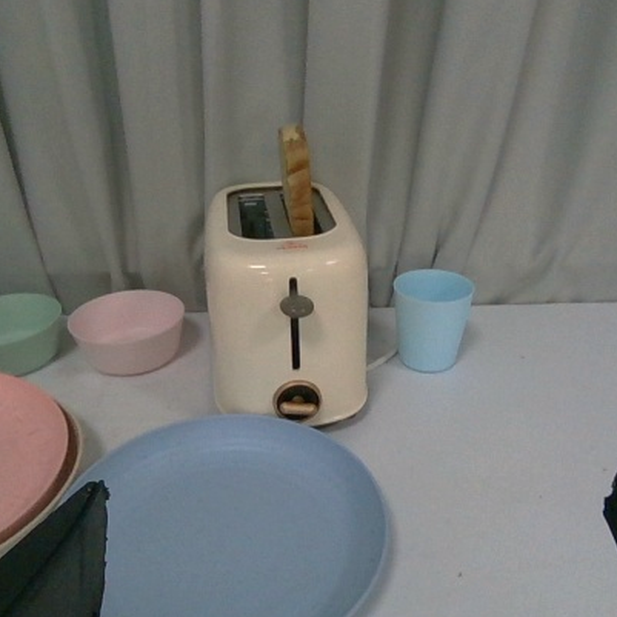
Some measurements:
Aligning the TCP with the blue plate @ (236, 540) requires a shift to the left.
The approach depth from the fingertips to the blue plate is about 22.5 cm.
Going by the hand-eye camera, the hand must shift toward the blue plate down.
